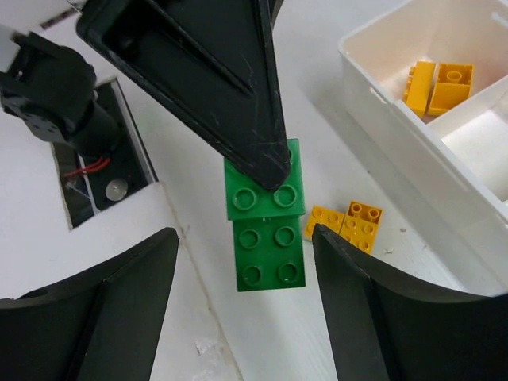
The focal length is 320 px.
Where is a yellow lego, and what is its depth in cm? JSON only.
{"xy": [418, 85], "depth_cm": 32.5}
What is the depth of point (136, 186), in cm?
39.1
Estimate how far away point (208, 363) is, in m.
0.301
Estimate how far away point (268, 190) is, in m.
0.119
